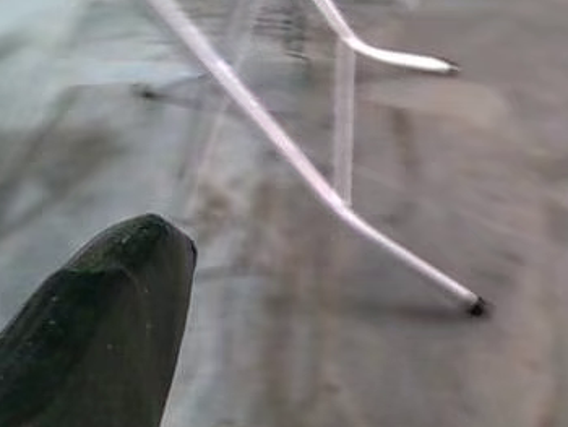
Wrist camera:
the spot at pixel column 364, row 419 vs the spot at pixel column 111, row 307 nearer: The spot at pixel column 111, row 307.
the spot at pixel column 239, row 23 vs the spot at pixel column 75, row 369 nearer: The spot at pixel column 75, row 369.
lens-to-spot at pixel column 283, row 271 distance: 978 mm.
